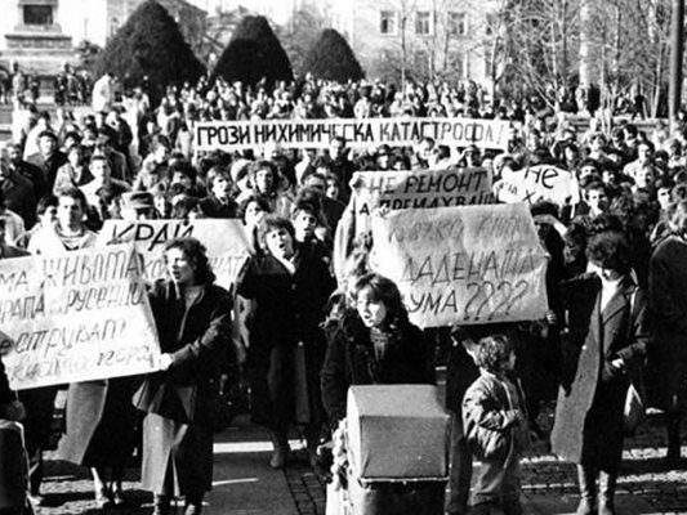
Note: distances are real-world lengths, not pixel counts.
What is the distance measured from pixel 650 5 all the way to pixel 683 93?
17.8ft

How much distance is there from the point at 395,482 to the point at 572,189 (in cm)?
739

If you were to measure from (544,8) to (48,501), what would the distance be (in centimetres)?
3119

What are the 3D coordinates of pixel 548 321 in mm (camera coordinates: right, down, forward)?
(1312, 408, 9725)

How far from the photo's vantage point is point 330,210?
1414cm

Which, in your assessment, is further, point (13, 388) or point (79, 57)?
point (79, 57)

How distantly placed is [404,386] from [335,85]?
39.6m

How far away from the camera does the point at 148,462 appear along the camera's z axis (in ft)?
28.9

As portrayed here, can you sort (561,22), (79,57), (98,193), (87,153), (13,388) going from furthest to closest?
(79,57) → (561,22) → (87,153) → (98,193) → (13,388)

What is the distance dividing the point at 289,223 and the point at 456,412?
2032 mm

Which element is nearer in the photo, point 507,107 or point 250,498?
point 250,498

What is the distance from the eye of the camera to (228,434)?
452 inches

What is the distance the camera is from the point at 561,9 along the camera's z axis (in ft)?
122

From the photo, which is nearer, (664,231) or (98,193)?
(664,231)

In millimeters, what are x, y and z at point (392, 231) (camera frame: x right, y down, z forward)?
(301, -162, 9347)

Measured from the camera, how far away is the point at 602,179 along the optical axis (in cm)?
1312

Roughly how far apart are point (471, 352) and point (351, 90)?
34781 mm

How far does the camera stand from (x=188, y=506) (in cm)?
893

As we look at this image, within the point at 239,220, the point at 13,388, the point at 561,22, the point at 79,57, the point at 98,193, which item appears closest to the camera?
the point at 13,388

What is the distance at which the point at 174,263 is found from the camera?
8780 millimetres

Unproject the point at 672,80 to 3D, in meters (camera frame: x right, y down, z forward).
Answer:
(5.06, -2.73, 23.35)

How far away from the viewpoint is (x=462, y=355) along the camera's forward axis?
360 inches

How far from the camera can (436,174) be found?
1198 cm
